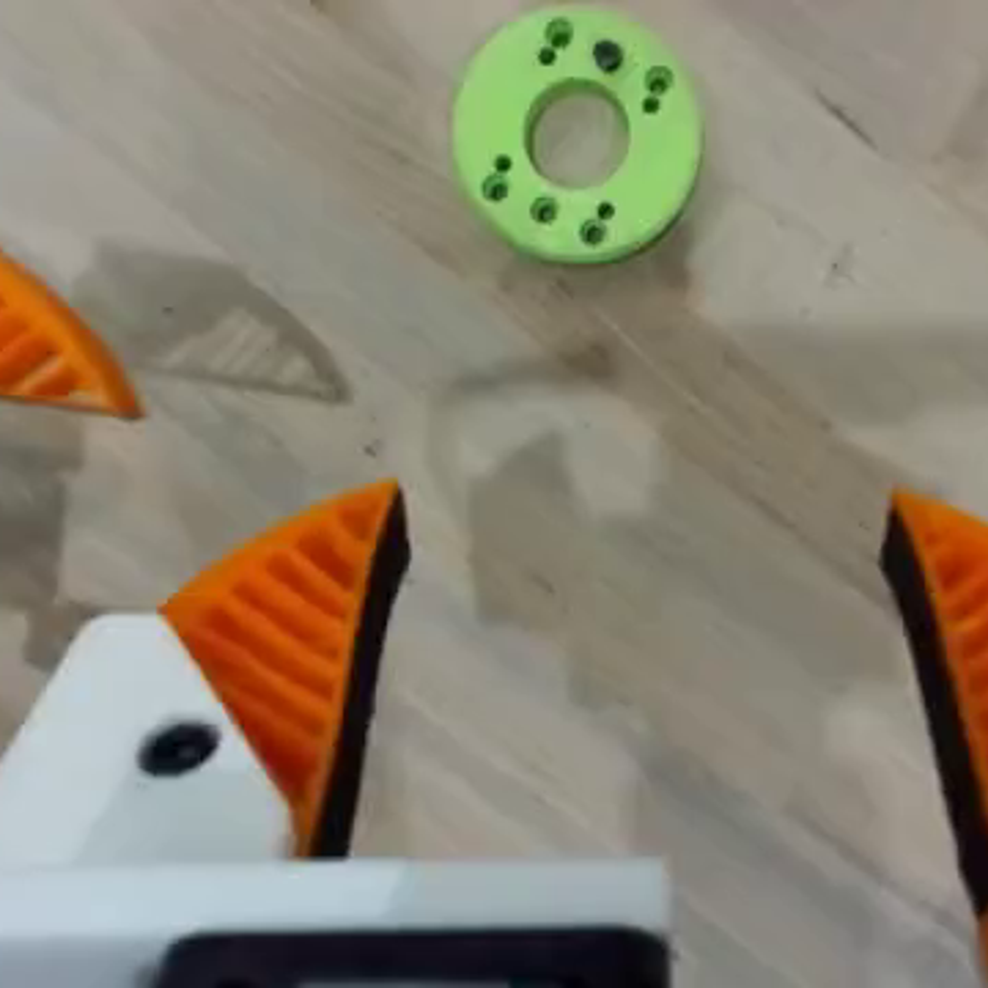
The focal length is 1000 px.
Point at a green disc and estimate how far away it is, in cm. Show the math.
Location: (572, 50)
Opposite edges: (454, 134), (701, 134)
Span in the image = 701 - 454 = 247 px
Actual span ≈ 8.8 cm
Distance = focal length × actual span / span in the image = 1000 × 8.8 / 247 = 35.6 cm
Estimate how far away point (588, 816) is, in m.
0.412
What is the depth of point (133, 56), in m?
0.368
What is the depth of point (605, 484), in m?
0.395
